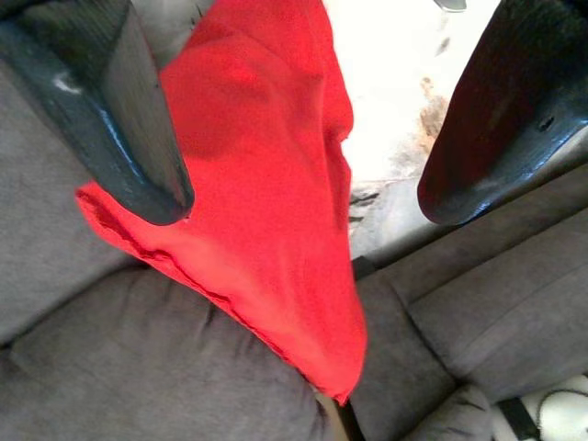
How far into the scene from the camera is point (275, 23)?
418 mm

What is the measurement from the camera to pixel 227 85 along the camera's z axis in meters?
0.289

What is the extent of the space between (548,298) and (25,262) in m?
0.975

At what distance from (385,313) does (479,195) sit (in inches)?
36.31

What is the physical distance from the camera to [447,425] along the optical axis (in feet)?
2.514

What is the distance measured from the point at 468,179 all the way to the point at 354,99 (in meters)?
0.713

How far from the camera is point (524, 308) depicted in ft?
2.739

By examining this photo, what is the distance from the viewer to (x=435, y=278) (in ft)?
3.147

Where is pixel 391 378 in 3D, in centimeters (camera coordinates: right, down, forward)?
(22.6, 38.0, 86.4)

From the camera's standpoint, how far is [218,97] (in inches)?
10.68

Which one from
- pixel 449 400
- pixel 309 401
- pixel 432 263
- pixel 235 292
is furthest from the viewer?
pixel 432 263

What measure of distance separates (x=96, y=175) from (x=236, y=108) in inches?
8.57

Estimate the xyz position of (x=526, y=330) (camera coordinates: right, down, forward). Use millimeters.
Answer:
(526, 254, 827)

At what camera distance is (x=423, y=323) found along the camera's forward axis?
2.933 feet

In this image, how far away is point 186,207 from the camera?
0.092 meters

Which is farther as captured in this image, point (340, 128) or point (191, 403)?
point (340, 128)

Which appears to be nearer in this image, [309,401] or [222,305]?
[222,305]

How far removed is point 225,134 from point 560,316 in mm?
917

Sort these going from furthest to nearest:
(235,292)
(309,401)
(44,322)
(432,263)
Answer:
(432,263) > (309,401) > (44,322) > (235,292)

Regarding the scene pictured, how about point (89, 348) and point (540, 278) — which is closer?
point (89, 348)

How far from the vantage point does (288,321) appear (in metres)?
0.261

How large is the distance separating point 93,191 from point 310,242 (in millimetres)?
148

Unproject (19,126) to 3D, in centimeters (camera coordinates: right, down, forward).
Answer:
(-16.5, -5.6, 21.5)
